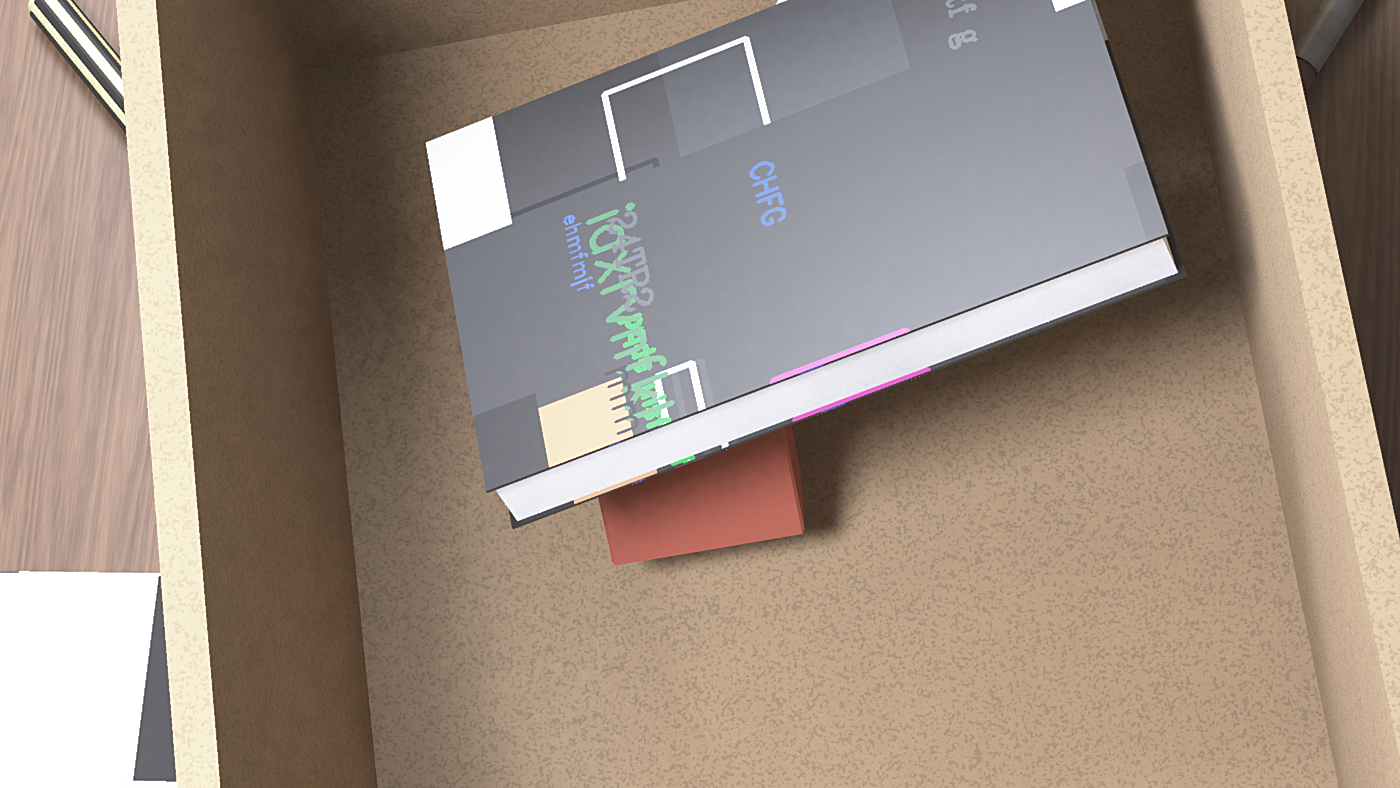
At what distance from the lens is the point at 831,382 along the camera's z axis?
1104 mm

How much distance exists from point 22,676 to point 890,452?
27.2cm

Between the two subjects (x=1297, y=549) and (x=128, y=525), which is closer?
(x=1297, y=549)

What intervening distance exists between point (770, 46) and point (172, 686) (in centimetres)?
29.1

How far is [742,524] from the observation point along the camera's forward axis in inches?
46.84

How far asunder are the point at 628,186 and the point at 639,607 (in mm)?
136

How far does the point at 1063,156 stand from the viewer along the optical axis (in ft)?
3.634

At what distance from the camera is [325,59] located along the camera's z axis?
1302 mm

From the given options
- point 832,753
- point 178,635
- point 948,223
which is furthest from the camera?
point 832,753

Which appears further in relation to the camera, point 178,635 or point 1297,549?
point 1297,549

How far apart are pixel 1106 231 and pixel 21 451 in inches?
14.77

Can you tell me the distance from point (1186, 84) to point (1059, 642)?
188mm

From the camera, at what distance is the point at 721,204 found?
1143 millimetres

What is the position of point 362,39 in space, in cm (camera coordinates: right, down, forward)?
(-10.8, -11.3, 129.4)

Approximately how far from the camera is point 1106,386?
1.225 m

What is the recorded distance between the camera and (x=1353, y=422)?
0.977 m

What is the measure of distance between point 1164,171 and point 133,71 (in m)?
0.348

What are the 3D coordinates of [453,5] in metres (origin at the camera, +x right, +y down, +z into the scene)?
(-0.078, -0.123, 1.282)

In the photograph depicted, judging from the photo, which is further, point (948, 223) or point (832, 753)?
point (832, 753)

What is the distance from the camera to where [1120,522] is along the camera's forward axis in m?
1.207

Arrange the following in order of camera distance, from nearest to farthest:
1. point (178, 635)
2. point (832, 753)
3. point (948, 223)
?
point (178, 635)
point (948, 223)
point (832, 753)

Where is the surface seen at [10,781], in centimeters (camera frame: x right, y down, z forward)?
(-20.7, 11.6, 121.5)

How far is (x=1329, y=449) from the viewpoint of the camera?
0.992m
